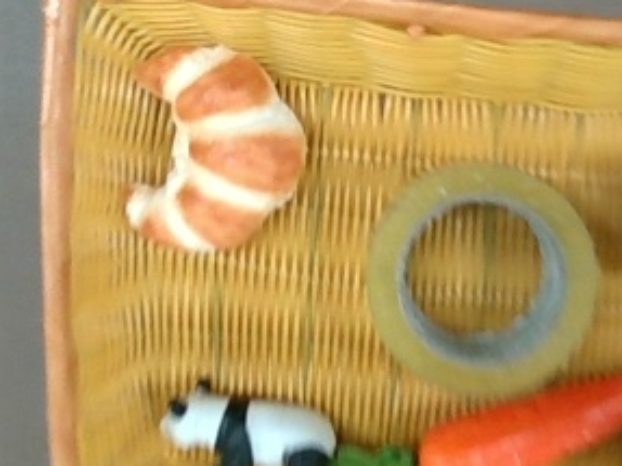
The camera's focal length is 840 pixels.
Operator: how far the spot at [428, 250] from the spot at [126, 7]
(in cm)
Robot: Just about 18.6 cm.
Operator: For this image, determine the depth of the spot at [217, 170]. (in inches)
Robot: I'd say 15.5 in.
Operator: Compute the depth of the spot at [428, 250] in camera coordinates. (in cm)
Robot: The camera is 44.0 cm from the spot at [428, 250].
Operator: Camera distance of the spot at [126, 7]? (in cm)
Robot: Maybe 39.4 cm.
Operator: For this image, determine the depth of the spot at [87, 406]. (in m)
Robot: The spot at [87, 406] sits about 0.424 m away.
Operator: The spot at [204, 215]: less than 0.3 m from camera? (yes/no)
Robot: no
